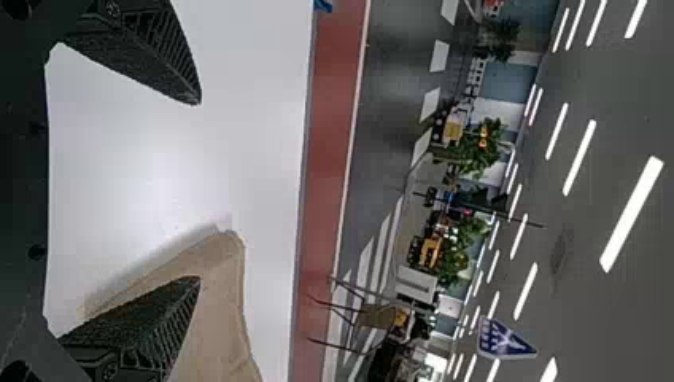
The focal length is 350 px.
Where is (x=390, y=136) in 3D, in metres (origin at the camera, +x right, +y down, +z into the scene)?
(0.737, -0.743, 4.788)

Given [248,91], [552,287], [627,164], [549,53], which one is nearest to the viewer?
[248,91]

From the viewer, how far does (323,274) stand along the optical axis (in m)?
3.580

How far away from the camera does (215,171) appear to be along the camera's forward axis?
0.415m

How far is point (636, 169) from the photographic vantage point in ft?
12.123

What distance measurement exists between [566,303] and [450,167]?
5.430 m

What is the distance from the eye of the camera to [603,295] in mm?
3710

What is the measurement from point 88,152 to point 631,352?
13.409ft

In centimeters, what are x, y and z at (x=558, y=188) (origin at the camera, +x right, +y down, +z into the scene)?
(421.1, -1.9, 649.2)

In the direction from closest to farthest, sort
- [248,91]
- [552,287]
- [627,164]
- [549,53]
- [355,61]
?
[248,91] → [355,61] → [627,164] → [552,287] → [549,53]

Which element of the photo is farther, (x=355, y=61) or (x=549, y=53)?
(x=549, y=53)

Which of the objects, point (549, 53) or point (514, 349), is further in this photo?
point (549, 53)

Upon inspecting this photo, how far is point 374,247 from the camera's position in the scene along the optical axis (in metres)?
5.596

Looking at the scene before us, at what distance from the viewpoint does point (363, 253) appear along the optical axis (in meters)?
5.022

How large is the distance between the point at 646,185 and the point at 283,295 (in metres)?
4.068

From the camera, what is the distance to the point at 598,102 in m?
5.588

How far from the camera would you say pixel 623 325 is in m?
3.152

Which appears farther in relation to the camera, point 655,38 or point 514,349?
point 655,38

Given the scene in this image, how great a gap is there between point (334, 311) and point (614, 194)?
141.91 inches

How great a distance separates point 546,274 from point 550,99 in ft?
19.399

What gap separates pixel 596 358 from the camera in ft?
11.484

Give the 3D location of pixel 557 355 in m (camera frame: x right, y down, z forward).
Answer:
(2.932, 2.214, 4.541)

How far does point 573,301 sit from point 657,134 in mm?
2277
